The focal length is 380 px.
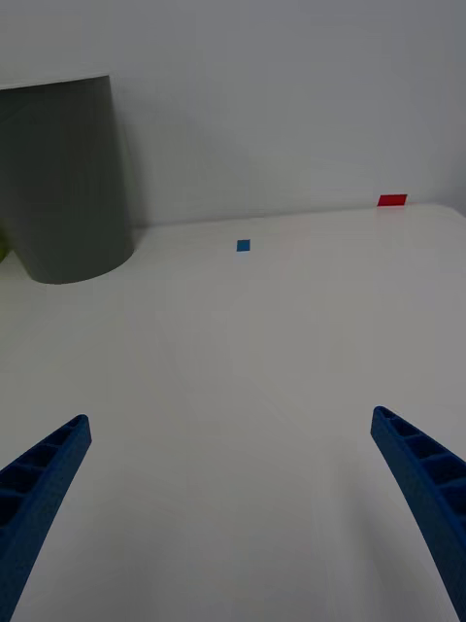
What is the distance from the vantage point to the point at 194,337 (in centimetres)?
38.4

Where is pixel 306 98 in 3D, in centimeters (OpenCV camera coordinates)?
(10.9, -30.5, 53.6)

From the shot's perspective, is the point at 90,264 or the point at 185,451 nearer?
the point at 185,451

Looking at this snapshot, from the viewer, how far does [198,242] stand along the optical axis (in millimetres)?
574

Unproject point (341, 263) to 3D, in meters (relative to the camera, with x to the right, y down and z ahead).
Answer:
(0.142, -0.063, 0.483)

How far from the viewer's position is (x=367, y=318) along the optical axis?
384mm

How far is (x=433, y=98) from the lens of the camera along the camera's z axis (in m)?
0.538

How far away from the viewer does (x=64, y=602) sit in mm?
203

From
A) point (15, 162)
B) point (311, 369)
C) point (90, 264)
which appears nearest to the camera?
point (311, 369)

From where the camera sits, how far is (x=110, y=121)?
45.5 centimetres

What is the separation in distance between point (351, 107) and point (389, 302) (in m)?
0.319

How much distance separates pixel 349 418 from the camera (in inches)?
11.20

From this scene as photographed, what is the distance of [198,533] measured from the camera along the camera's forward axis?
0.743ft

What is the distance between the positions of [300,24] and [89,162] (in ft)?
1.066

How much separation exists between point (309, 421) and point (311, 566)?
100mm

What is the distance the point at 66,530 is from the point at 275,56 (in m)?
0.574

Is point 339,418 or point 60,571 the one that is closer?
point 60,571

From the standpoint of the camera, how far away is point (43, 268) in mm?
492

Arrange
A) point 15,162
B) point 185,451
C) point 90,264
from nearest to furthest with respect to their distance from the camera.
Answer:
point 185,451 < point 15,162 < point 90,264

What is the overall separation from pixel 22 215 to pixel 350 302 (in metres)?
0.388

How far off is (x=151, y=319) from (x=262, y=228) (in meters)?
0.262

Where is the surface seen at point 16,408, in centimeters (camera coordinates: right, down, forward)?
(-18.2, 8.1, 32.4)

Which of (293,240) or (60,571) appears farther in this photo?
(293,240)
